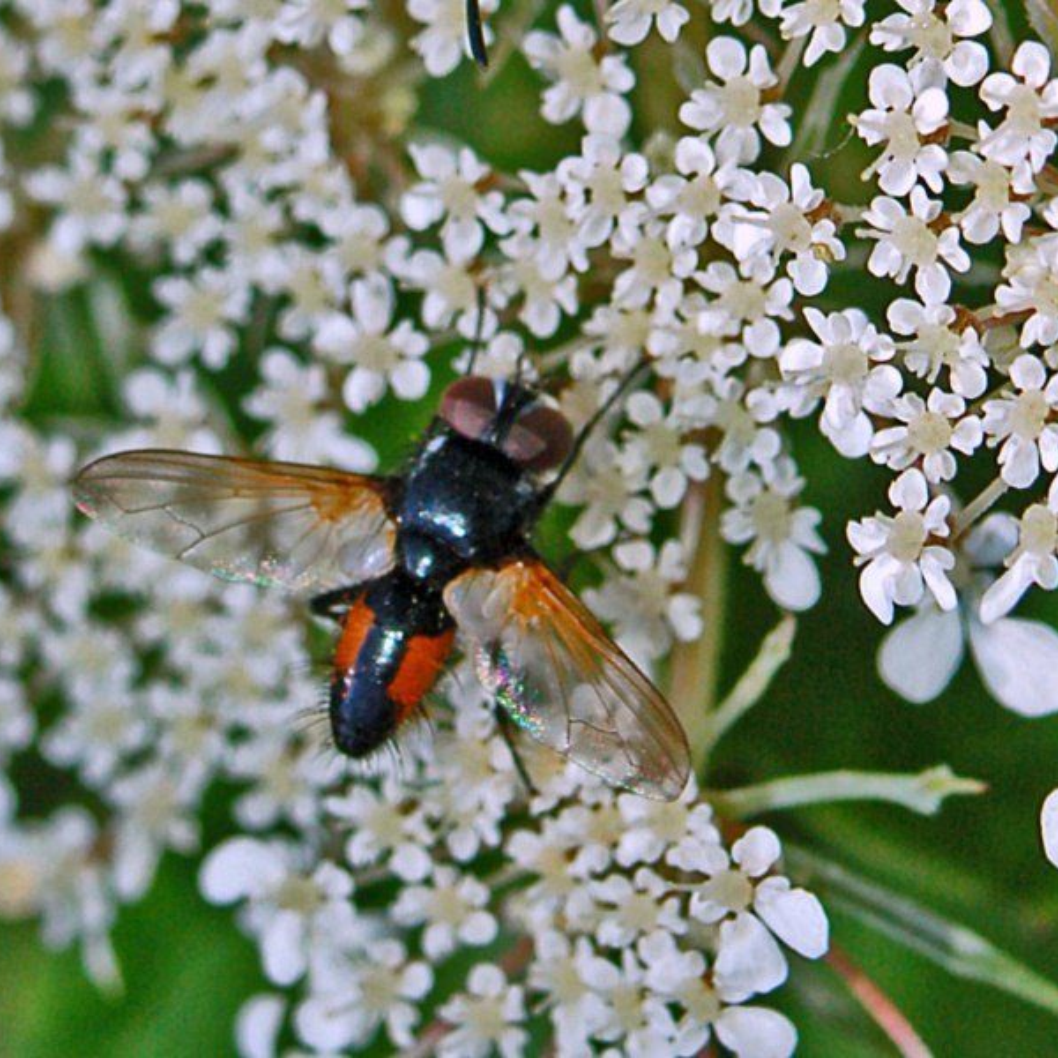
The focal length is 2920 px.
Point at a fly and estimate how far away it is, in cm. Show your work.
Location: (420, 579)
Opposite edges: (103, 459), (681, 734)
Size in pixels = sqrt((681 - 103)**2 + (734 - 459)**2) = 640 px
True size ~ 1.5 cm
Depth = focal length * true size / size in pixels = 2920 * 1.5 / 640 = 6.8 cm
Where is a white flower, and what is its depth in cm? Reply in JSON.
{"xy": [995, 656], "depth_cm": 6.8}
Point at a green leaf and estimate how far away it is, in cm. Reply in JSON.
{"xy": [849, 789], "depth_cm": 6.6}
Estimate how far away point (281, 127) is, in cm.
7.3
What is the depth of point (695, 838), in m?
0.066
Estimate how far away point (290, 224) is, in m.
0.074
